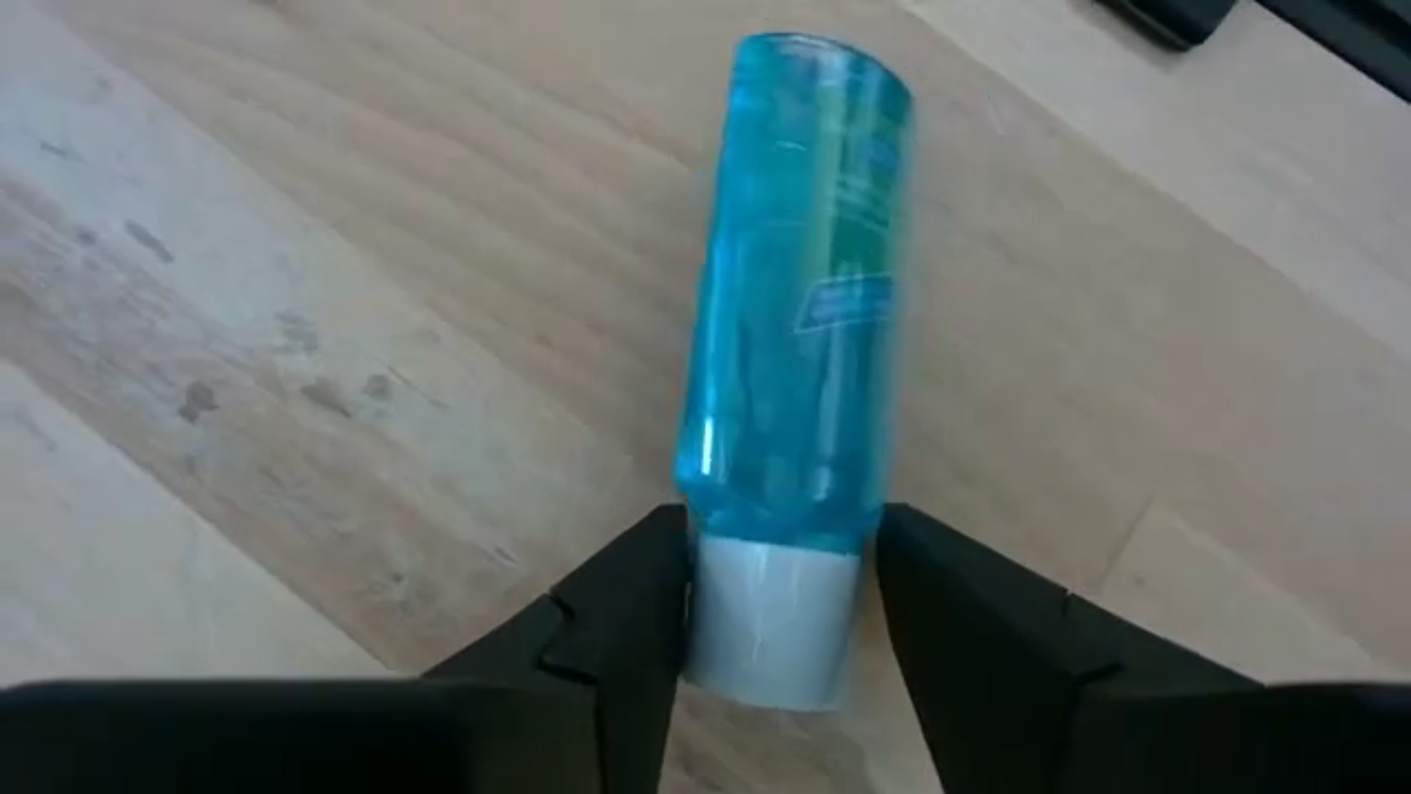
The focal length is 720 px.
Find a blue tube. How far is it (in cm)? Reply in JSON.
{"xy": [796, 409], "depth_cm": 8.9}
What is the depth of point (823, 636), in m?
0.091
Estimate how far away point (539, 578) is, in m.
0.107
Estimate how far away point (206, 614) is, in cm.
10.3
